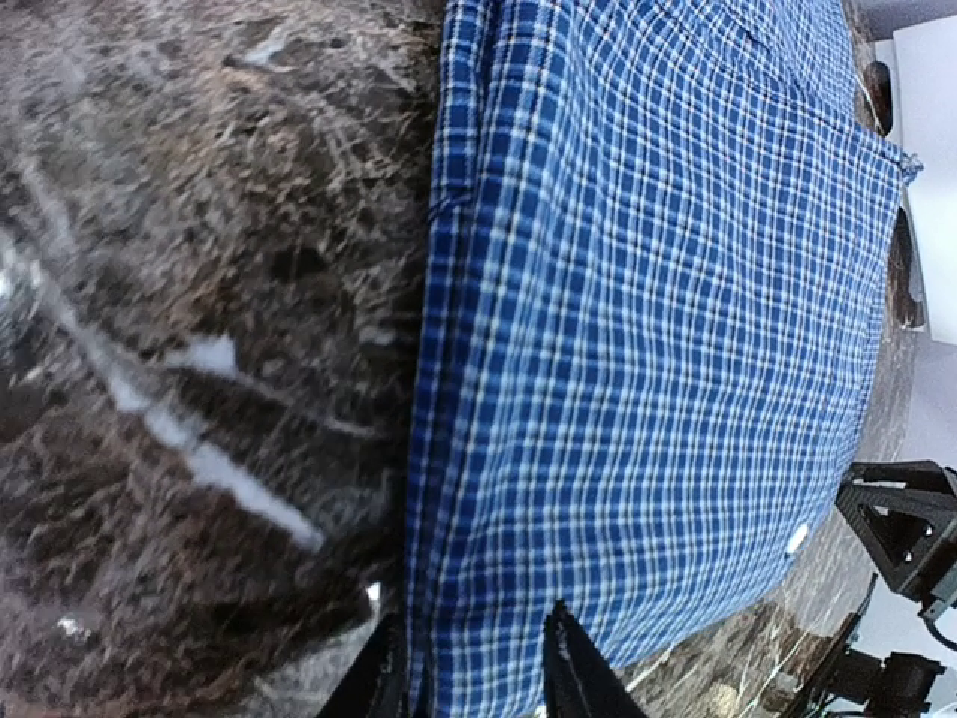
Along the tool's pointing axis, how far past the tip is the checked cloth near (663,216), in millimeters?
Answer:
57 mm
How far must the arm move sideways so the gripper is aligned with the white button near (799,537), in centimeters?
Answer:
right: 12.5 cm
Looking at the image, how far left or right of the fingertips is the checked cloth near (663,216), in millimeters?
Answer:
right: 45 mm
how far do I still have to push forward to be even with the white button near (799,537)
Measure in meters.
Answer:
0.056 m
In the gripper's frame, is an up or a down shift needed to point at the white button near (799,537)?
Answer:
down
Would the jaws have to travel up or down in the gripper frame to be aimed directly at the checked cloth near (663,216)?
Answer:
up
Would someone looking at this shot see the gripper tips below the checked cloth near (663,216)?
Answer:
yes
